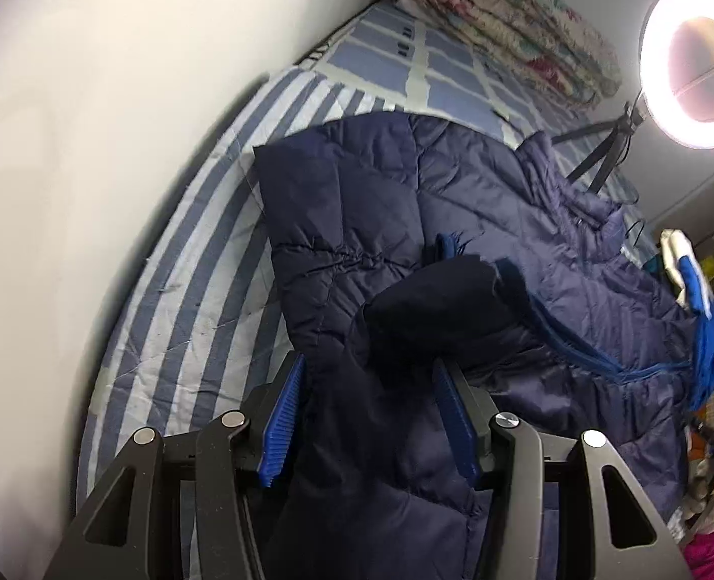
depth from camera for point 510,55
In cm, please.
60.1 centimeters.

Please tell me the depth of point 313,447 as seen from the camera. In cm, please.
11.7 centimeters.

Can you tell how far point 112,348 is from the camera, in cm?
11.2 centimeters.

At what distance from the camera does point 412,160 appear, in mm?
214 millimeters.

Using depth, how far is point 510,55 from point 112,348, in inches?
39.1 inches.

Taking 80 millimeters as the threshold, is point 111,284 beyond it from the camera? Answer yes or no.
Yes.

